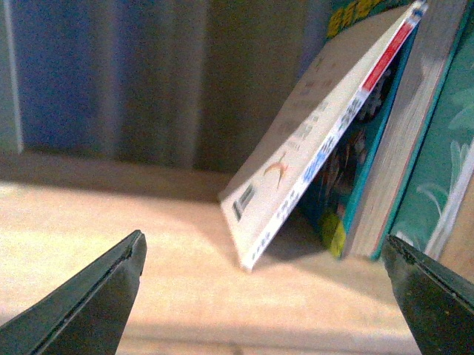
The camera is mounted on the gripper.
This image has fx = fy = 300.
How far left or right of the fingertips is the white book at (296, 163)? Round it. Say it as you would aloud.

Four centimetres right.

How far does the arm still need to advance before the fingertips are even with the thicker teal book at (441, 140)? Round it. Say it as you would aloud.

Twelve centimetres.

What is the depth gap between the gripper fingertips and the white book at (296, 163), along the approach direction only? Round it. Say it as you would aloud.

Twelve centimetres.

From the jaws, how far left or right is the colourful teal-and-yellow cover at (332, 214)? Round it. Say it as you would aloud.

Eight centimetres right.

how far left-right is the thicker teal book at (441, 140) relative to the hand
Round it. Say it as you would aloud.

Fourteen centimetres right.

